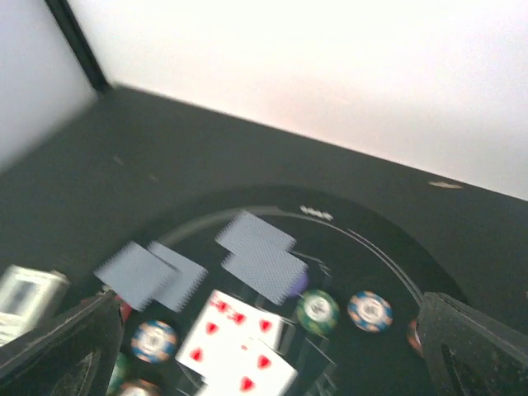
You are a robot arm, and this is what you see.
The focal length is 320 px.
Input: Would the blue-white chip at x=370, y=310 sit on the left once the photo is rotated through 180 degrees?
Output: Yes
Input: Pushing the blue-white chip at x=370, y=310 rightward: does that bring it nearer the image centre?
Output: No
